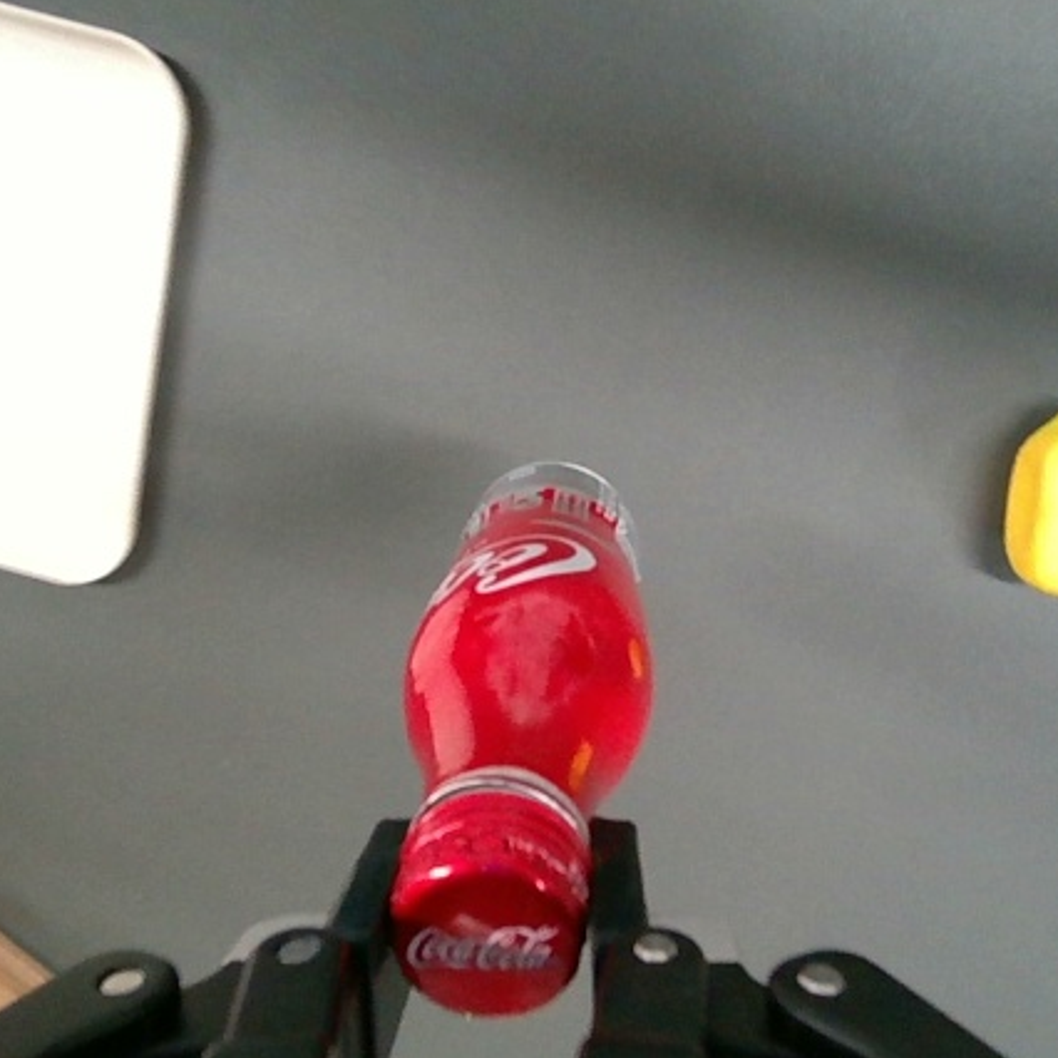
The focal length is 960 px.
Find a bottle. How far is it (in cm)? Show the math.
Pixel: (525, 674)
Edge pixels: (409, 732), (637, 747)
Apparent size = √((637 − 409)² + (747 − 732)²) = 228 px
True size ≈ 4.1 cm
Distance = focal length × true size / apparent size = 960 × 4.1 / 228 = 17.3 cm
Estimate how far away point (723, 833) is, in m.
0.518
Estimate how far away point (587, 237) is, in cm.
44.1
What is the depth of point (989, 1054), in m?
0.089
